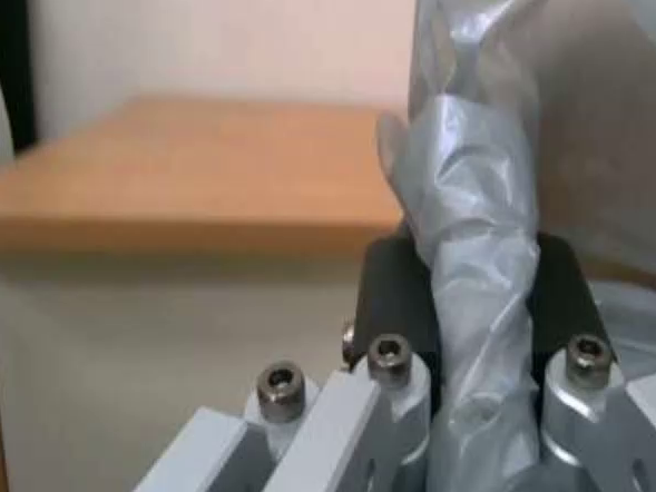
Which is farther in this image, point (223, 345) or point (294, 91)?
point (294, 91)

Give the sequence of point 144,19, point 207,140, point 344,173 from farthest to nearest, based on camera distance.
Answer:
point 144,19
point 207,140
point 344,173

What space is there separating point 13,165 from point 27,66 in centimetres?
27.2

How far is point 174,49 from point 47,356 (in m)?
0.34

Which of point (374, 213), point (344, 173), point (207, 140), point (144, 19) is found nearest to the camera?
point (374, 213)

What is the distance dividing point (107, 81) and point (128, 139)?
205 millimetres

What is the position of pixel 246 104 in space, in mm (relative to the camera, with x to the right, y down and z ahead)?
(-81, -110, 574)

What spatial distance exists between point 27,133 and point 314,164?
1.194 feet

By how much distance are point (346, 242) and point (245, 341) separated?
0.07 m

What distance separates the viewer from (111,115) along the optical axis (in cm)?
50.2

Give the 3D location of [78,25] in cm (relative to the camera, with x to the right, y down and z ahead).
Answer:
(-24.4, -16.5, 57.4)

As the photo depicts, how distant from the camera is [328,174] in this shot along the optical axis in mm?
347

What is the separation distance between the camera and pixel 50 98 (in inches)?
23.28

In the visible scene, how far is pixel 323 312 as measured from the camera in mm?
295

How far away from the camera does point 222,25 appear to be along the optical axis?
57.7cm

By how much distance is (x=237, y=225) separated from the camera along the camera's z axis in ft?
0.87

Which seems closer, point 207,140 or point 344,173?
point 344,173

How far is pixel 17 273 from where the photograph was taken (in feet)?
0.93

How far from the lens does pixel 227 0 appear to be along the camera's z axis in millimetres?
572

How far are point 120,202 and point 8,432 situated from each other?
0.355ft

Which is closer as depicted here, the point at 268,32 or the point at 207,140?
the point at 207,140

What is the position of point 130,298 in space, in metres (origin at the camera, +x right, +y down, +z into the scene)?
(-0.097, 0.019, 0.290)

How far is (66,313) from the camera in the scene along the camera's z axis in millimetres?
292
